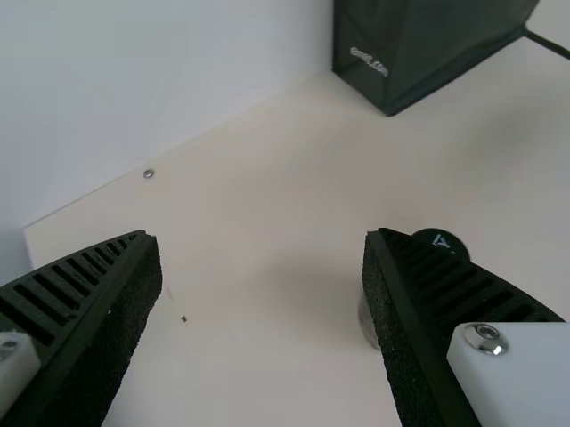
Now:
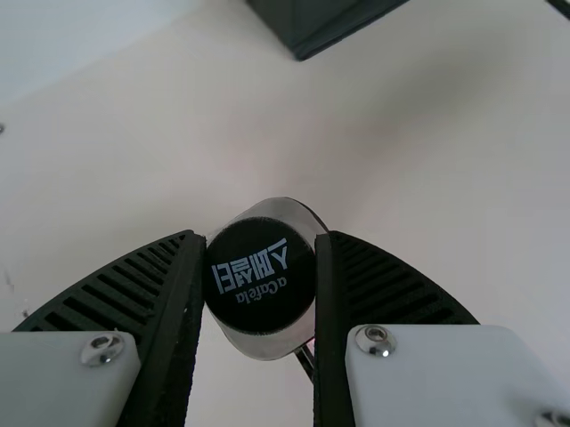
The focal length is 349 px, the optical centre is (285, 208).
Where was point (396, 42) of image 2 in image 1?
[465, 100]
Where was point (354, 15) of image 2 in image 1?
[430, 81]
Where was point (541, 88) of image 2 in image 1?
out of view
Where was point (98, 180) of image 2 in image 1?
[234, 209]
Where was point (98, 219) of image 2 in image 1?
[237, 240]
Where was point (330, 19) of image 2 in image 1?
[414, 84]
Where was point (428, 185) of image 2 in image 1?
[516, 205]
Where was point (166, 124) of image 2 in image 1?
[286, 166]
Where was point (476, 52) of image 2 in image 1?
[533, 105]
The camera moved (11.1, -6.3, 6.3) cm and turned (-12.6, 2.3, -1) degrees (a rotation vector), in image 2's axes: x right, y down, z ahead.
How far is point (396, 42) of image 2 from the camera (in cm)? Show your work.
Same point in image 1: (465, 100)
Lens distortion: small
With the camera's turn undone = (465, 100) rotated by (12.6, -2.3, 1) degrees = (467, 15)
Disparity in x = 467 - 396 = 71 px
Pixels from centre = 467 - 285 = 182 px
Depth = (focal length * move right - pixels from centre * move ahead) / disparity = (349 * 11.1 - 182 * 6.3) / 71 = (3873.9 - 1146.6) / 71 = 2727.3 / 71 = 38.4 cm
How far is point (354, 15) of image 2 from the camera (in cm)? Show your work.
Same point in image 1: (430, 81)
Lens distortion: small
With the camera's turn undone = (430, 81) rotated by (12.6, -2.3, 1) degrees = (432, -9)
Disparity in x = 432 - 354 = 78 px
Pixels from centre = 432 - 285 = 147 px
Depth = (focal length * move right - pixels from centre * move ahead) / disparity = (349 * 11.1 - 147 * 6.3) / 78 = (3873.9 - 926.1) / 78 = 2947.8 / 78 = 37.8 cm
